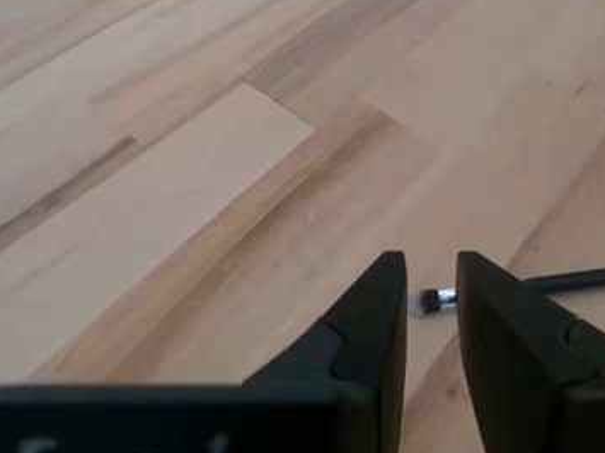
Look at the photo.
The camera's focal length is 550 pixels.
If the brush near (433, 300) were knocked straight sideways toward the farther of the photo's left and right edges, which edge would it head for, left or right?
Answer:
Left
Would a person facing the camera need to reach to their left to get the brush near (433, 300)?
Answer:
Yes
